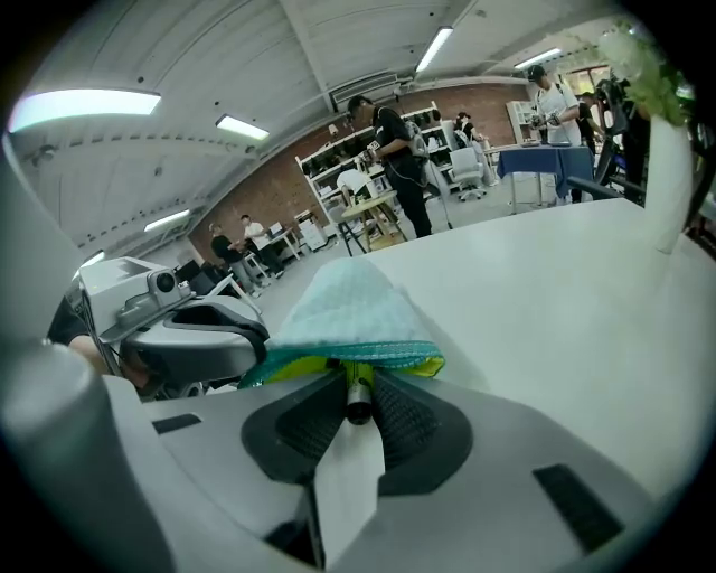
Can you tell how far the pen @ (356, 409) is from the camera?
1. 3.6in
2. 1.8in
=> 1.
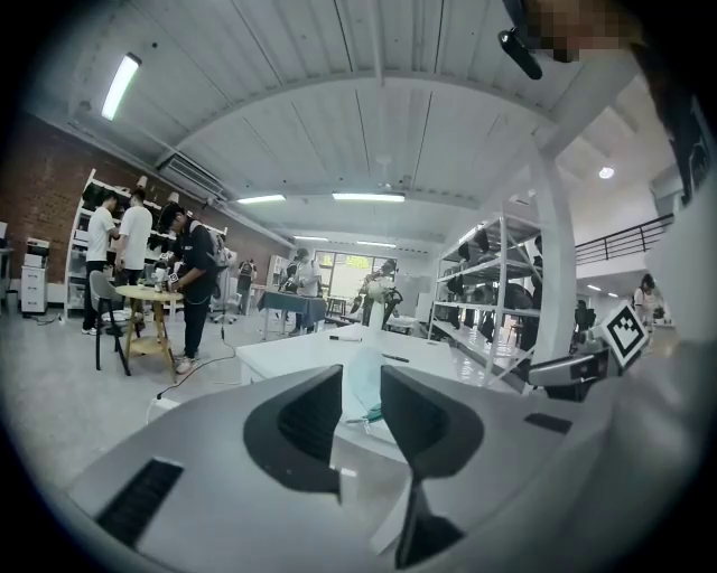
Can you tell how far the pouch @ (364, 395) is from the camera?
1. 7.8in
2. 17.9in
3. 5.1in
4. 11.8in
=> 4.
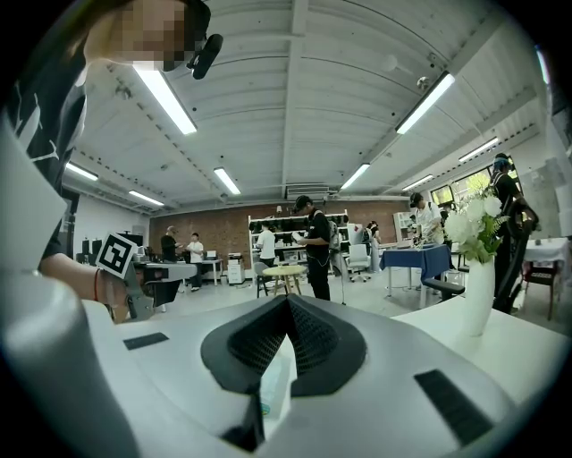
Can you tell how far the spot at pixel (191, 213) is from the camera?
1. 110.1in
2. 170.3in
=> 2.
